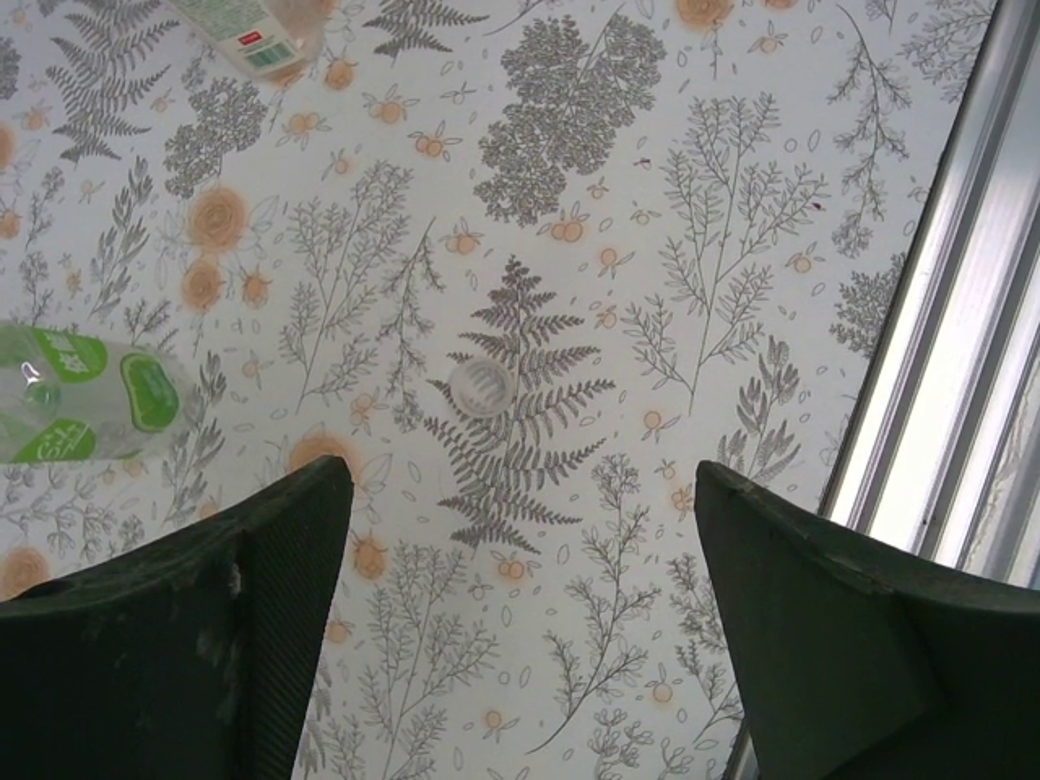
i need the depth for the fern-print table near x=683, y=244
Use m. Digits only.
0.331
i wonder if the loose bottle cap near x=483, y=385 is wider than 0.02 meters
Yep
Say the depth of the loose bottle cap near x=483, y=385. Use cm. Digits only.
34.8
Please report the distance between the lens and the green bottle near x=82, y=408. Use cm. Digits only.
30.3
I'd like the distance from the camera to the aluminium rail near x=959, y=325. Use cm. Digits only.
30.0
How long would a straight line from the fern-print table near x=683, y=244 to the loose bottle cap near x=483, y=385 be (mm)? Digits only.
129
